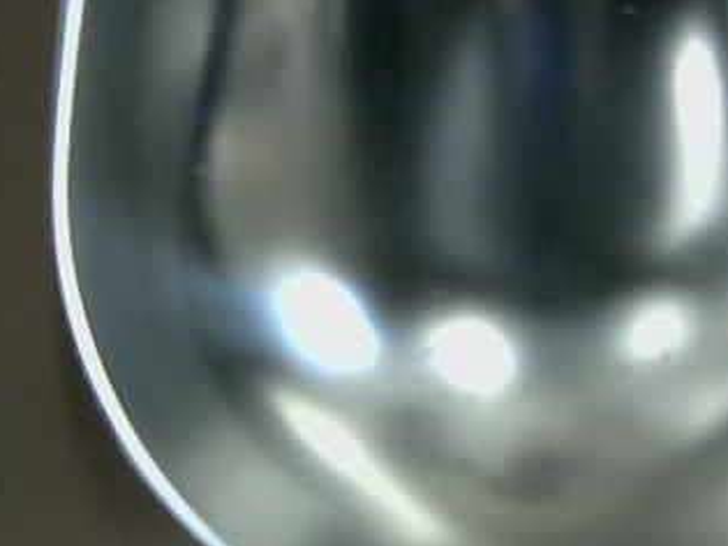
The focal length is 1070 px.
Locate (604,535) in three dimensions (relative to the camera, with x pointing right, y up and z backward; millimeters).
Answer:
(28, -30, -122)

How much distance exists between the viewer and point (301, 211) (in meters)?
0.133

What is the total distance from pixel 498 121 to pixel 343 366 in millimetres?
37

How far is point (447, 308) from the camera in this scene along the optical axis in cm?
13.3

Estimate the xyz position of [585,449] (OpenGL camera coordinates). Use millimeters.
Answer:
(27, -21, -128)

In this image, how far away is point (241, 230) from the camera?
132mm

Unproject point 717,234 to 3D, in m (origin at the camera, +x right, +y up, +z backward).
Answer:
(0.045, 0.005, -0.134)

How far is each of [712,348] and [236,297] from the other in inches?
2.35

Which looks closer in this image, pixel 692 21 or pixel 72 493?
pixel 692 21

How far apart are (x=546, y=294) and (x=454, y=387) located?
1.7cm

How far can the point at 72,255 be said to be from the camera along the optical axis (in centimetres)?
12.5

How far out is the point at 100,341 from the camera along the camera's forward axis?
0.402 ft

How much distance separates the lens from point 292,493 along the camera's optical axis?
0.395 ft

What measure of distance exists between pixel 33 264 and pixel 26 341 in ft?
0.035

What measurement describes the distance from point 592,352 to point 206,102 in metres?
0.057

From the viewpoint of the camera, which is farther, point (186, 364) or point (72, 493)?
point (72, 493)

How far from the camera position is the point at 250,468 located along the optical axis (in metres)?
0.121

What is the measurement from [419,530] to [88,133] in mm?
60

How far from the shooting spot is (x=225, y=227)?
5.17 inches

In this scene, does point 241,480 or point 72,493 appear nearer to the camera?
point 241,480

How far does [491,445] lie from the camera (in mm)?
127
